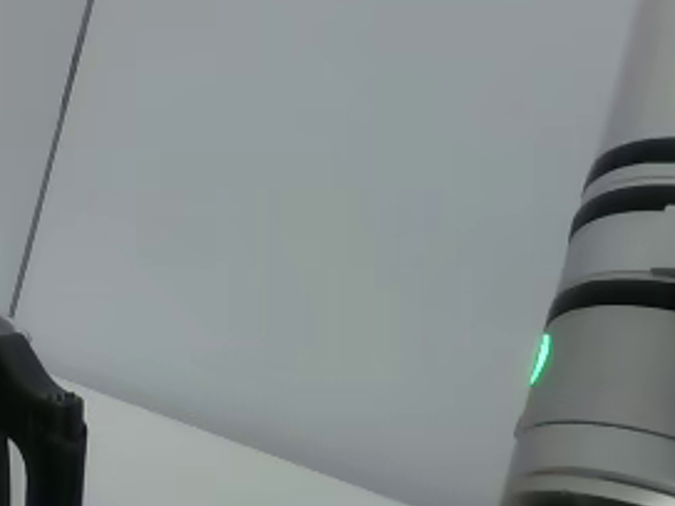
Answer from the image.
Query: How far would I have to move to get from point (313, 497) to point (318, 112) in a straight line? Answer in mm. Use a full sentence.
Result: The estimated distance from point (318, 112) to point (313, 497) is 219 mm.
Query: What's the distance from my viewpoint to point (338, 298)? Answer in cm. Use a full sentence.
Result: Point (338, 298) sits 88 cm from the camera.
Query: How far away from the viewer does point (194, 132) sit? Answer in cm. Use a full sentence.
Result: Point (194, 132) sits 88 cm from the camera.
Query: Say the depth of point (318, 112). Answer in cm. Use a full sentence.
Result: The distance between the lens and point (318, 112) is 87 cm.
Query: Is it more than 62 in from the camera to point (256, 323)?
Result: no
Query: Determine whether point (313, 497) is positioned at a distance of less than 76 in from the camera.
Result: yes
